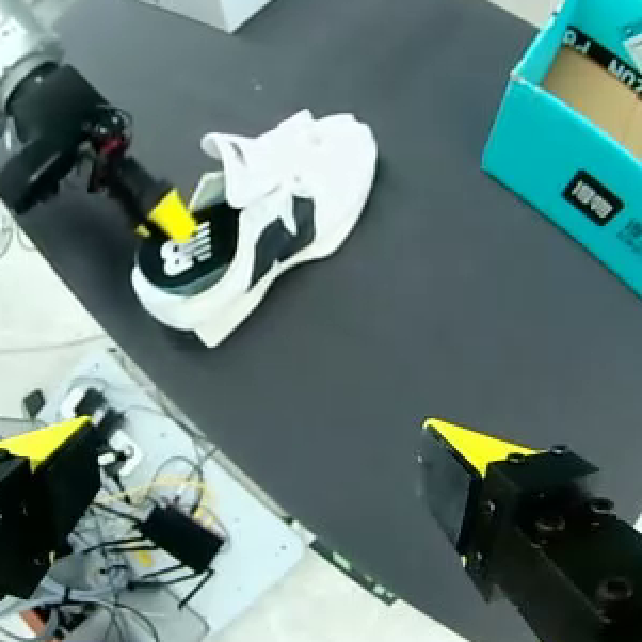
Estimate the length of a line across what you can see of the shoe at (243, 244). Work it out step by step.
Real size ≈ 25.0 cm
Endpoints: (192, 334), (316, 117)
Apparent size = √((316 − 192)² + (334 − 117)²) = 250 px
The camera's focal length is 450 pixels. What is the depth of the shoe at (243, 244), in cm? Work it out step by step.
Distance = focal length × real size ÷ apparent size = 450 × 25.0 ÷ 250 = 45.0 cm
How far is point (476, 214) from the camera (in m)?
0.45
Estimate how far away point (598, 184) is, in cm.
32.7
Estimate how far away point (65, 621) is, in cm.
87.0
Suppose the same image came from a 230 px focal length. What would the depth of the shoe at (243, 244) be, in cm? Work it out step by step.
Distance = focal length × real size ÷ apparent size = 230 × 25.0 ÷ 250 = 23.0 cm
